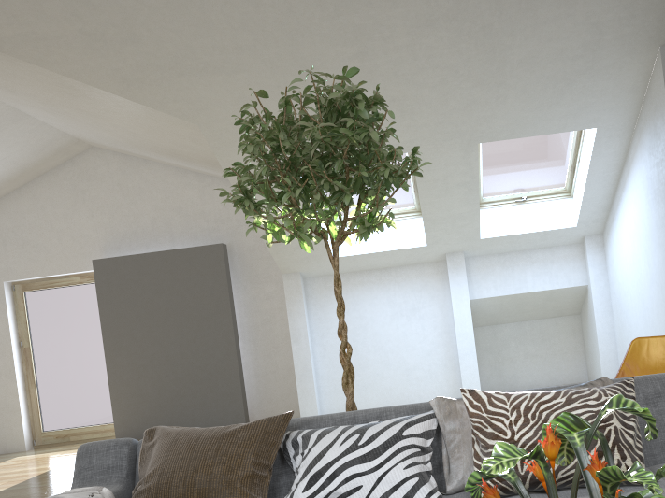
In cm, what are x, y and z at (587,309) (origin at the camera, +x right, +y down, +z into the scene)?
(296, 69, 936)

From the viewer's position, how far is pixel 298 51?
623 centimetres

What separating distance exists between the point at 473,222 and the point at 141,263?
4.21 metres

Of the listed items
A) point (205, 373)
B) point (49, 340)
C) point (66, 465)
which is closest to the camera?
point (66, 465)

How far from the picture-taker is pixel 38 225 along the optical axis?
1101 cm

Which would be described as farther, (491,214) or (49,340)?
(49,340)

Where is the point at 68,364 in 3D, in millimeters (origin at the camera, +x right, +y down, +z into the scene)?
(-3358, 1507, 11027)

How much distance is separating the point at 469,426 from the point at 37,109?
23.8 feet

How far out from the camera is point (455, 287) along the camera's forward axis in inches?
363

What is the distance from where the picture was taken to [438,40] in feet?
20.2

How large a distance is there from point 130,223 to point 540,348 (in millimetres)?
5349

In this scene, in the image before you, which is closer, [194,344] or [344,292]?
[344,292]

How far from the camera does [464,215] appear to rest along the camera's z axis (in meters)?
8.50

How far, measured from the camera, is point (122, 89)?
6534 millimetres

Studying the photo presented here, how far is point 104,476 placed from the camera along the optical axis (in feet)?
9.62

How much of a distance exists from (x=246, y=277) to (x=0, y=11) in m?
5.24

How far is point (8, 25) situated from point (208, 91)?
138cm

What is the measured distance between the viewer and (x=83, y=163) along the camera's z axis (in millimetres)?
11001

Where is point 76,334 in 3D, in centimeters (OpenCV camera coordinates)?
(-326, 111, 1105)

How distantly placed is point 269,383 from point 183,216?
2349 millimetres

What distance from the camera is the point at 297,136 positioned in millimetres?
3314

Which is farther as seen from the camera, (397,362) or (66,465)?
(397,362)

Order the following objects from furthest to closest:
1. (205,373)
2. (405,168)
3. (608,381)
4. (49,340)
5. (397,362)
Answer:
(49,340), (205,373), (397,362), (405,168), (608,381)
